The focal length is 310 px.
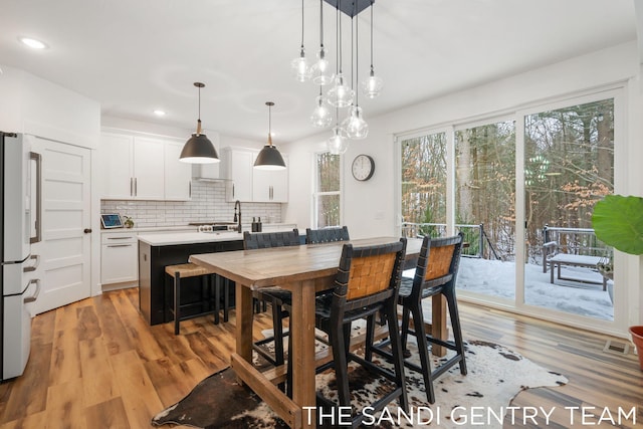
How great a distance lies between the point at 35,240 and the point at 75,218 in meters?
1.70

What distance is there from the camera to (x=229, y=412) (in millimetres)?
1770

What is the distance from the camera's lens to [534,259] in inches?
132

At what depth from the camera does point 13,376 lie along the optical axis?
82.3 inches

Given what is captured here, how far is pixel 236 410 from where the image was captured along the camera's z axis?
1.79 metres

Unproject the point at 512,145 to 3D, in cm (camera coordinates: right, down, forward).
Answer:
(217, -79, 354)

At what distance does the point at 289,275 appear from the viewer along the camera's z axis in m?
1.40

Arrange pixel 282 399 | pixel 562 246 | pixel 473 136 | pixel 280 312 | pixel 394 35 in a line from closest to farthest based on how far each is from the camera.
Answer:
pixel 282 399, pixel 280 312, pixel 394 35, pixel 562 246, pixel 473 136

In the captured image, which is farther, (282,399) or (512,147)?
(512,147)

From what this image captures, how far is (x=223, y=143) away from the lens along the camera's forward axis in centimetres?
592

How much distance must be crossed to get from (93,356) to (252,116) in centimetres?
358

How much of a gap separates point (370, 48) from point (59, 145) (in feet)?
12.1

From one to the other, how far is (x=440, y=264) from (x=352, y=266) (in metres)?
0.89

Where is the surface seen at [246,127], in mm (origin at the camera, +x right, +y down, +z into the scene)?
(-1295, -1512, 5387)

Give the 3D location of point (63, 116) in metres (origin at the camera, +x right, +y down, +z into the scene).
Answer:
(-3.05, -1.16, 3.68)

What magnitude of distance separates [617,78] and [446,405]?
3.13 meters

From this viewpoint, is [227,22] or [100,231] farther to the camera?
[100,231]

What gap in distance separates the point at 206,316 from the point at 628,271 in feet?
13.4

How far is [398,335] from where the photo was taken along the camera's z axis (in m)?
1.75

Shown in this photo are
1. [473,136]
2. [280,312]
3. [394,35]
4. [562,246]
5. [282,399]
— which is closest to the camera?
[282,399]

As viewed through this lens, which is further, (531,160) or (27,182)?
(531,160)

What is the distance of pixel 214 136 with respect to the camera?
18.3 feet

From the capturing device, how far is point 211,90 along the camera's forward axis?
3775 mm
